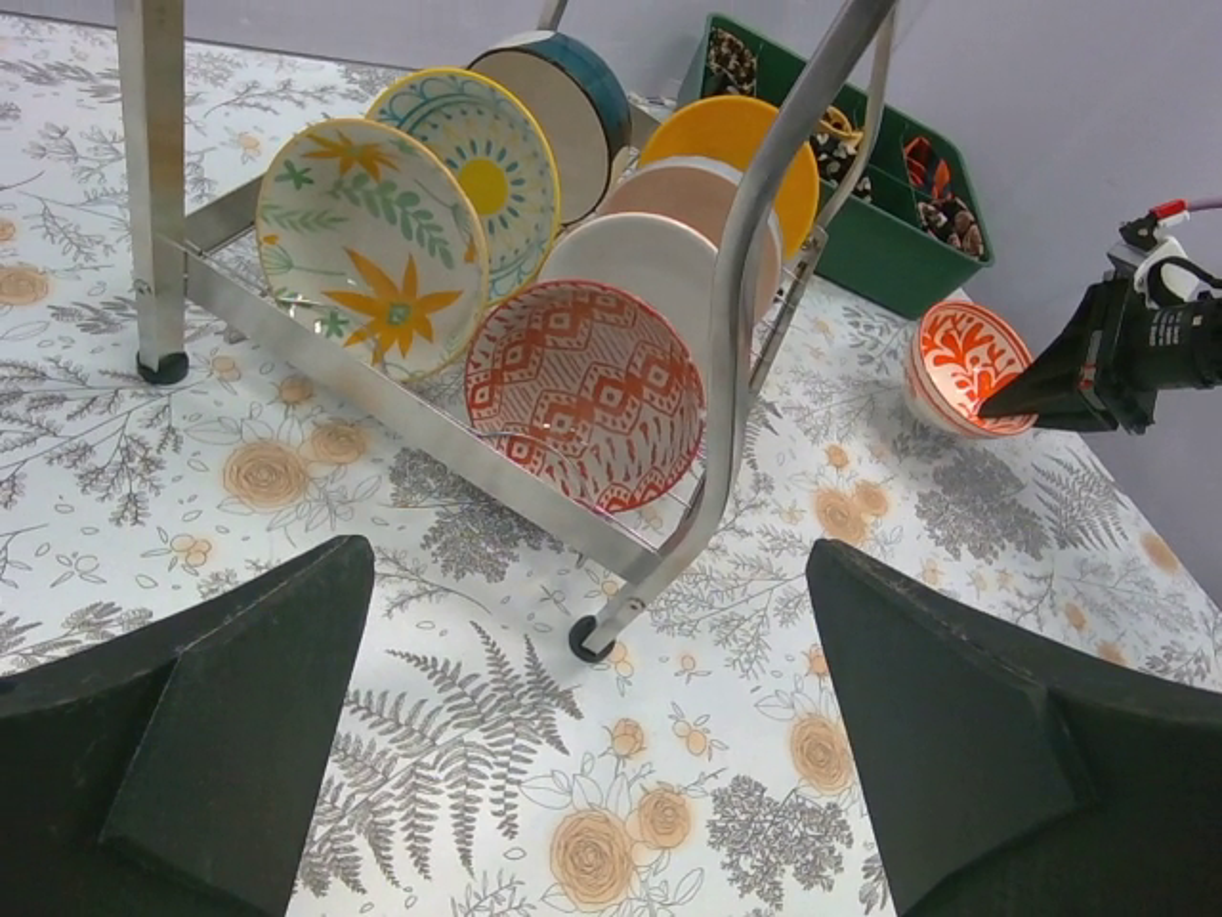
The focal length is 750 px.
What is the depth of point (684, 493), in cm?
47.3
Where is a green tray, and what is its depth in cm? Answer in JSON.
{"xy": [881, 256], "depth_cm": 66.0}
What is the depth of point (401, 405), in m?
0.339
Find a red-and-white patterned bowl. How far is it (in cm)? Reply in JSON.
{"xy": [583, 381], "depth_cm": 39.5}
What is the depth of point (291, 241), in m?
0.369
